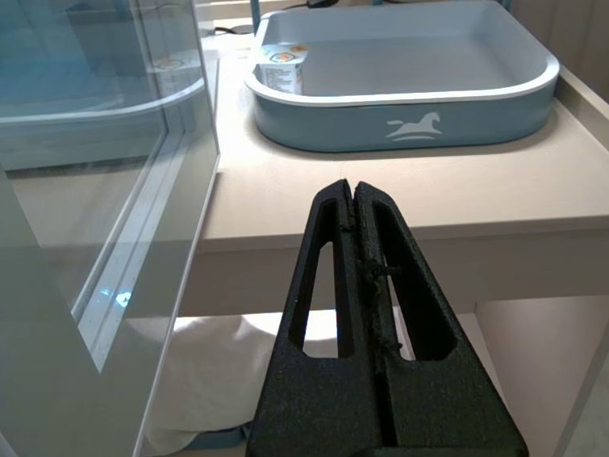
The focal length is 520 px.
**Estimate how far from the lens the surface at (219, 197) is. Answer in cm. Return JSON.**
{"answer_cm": 48.5}

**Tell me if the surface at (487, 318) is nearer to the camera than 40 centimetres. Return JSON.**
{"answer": false}

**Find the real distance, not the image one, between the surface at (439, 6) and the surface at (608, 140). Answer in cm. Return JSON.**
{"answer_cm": 38.0}

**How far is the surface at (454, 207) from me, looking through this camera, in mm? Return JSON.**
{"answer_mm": 453}

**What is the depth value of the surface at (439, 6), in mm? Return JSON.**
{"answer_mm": 776}

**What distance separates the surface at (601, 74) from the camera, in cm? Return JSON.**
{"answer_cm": 107.0}

